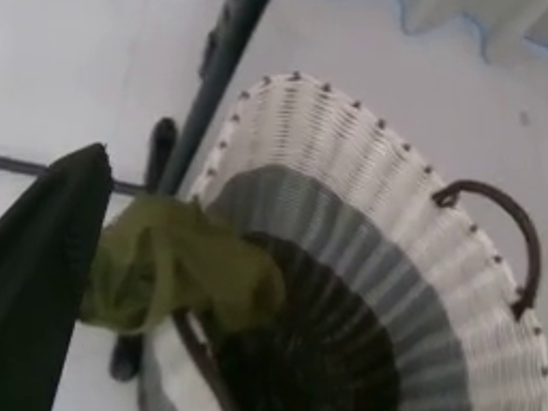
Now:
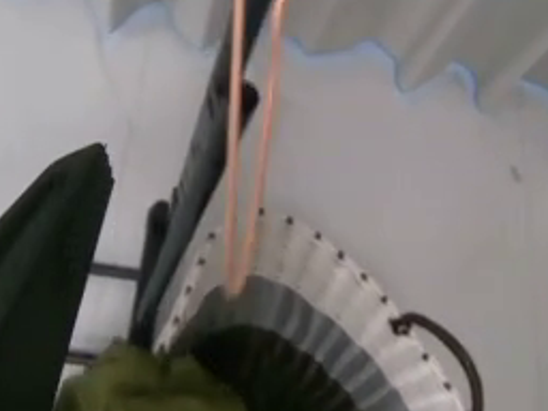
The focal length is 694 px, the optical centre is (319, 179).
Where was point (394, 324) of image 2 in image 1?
[438, 197]
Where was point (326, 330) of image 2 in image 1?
[353, 230]
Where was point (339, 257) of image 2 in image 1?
[379, 127]
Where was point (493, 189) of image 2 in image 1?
[502, 134]
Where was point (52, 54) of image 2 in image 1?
out of view
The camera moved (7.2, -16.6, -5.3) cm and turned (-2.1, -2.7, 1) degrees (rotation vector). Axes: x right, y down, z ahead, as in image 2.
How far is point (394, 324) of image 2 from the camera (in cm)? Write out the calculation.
Same point in image 1: (438, 197)
Lens distortion: small
Without the rotation = (438, 197) rotated by (2.1, 2.7, -1) degrees = (472, 169)
Shift in y = 169 − 324 = -155 px
Pixels from centre = 169 − 179 = -10 px
Depth = (focal length × move down − pixels from centre × move ahead) / shift = (694 × (-16.6) − (-10) × (-5.3)) / (-155) = (-11520.4 − 53) / (-155) = -11573.4 / (-155) = 74.7 cm
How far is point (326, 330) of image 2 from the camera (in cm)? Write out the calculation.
Same point in image 1: (353, 230)
Lens distortion: small
Without the rotation = (353, 230) rotated by (2.1, 2.7, -1) degrees = (386, 204)
Shift in y = 204 − 330 = -126 px
Pixels from centre = 204 − 179 = 25 px
Depth = (focal length × move down − pixels from centre × move ahead) / shift = (694 × (-16.6) − 25 × (-5.3)) / (-126) = (-11520.4 − (-132.5)) / (-126) = -11387.9 / (-126) = 90.4 cm
